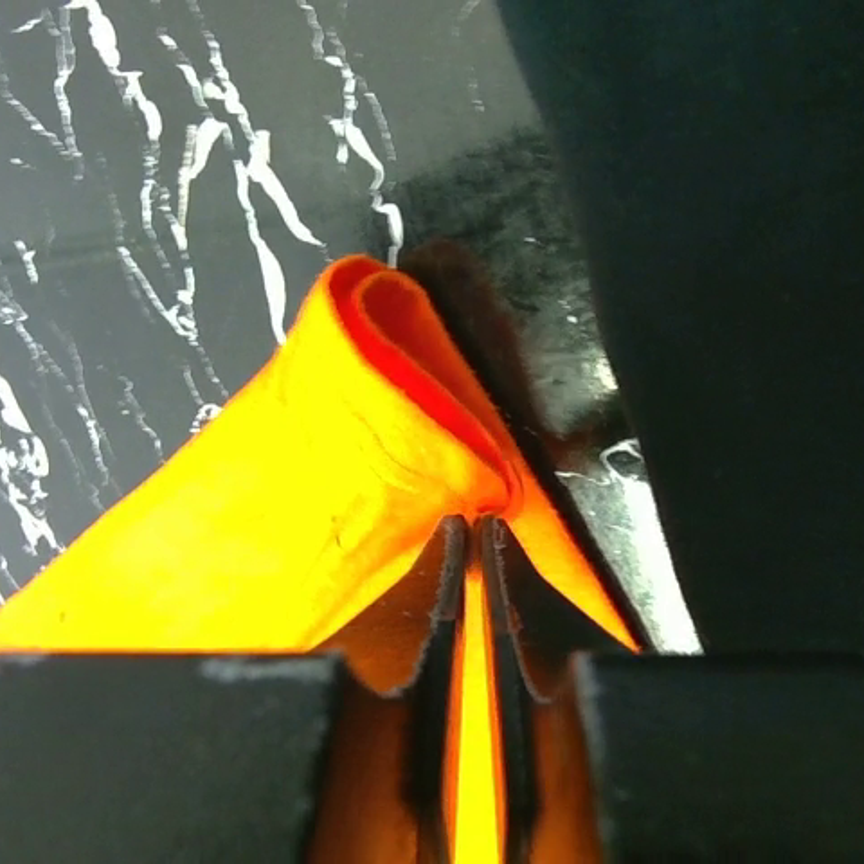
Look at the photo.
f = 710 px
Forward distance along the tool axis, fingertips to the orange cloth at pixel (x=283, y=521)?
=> about 1.7 inches
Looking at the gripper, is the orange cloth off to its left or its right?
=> left
